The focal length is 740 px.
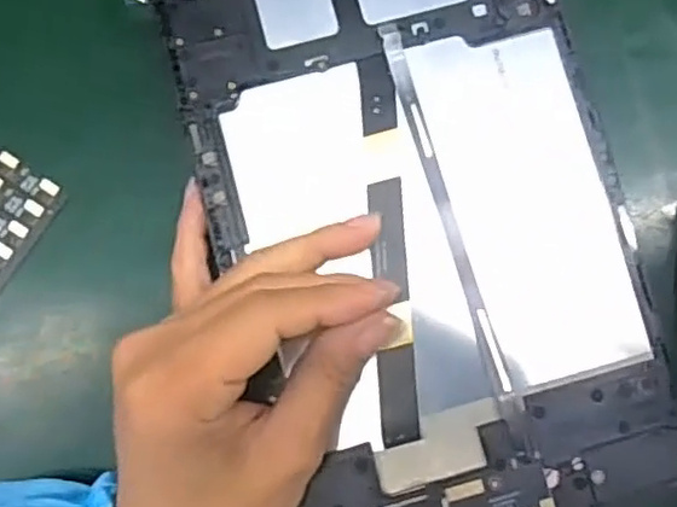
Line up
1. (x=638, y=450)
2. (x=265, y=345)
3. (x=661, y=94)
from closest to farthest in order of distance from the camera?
(x=265, y=345), (x=638, y=450), (x=661, y=94)

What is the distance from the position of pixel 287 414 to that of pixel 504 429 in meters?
0.080

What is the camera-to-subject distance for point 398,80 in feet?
0.904

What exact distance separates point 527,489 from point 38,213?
0.712 ft

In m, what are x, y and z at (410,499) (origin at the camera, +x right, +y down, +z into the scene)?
(0.026, 0.088, 0.264)

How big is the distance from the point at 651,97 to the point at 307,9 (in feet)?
0.475

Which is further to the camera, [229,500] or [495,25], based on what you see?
[495,25]

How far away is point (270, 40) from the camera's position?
281 millimetres

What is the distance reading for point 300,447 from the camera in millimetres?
238

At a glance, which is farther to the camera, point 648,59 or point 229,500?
point 648,59

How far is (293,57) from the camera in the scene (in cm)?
27.9

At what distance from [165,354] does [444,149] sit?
0.125m

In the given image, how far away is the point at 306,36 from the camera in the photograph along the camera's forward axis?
0.920 feet

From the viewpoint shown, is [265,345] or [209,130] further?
[209,130]

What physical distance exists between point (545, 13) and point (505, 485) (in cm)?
17.6

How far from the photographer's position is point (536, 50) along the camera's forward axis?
273 millimetres

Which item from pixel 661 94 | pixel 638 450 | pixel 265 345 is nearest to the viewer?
pixel 265 345

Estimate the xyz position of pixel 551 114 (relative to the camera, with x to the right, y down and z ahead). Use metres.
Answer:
(0.082, -0.053, 0.273)

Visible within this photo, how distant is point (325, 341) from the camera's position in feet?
0.786

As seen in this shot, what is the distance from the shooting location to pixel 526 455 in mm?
260

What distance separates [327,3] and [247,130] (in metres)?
0.074

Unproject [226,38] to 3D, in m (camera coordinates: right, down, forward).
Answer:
(-0.041, -0.082, 0.281)

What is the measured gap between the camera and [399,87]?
0.276 metres
